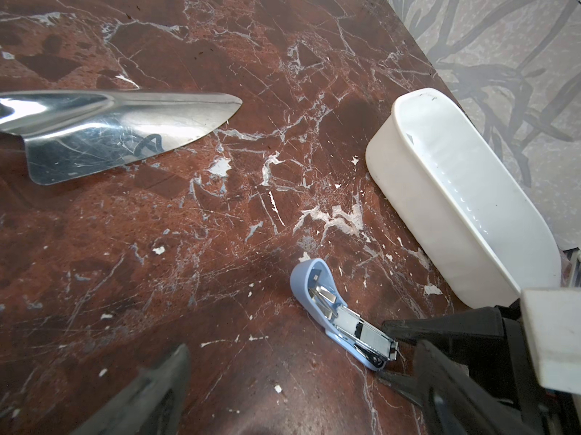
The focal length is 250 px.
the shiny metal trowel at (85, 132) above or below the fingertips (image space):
above
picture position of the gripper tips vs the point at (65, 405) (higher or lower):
higher
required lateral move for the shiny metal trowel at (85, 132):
left
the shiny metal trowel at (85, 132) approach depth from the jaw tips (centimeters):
9
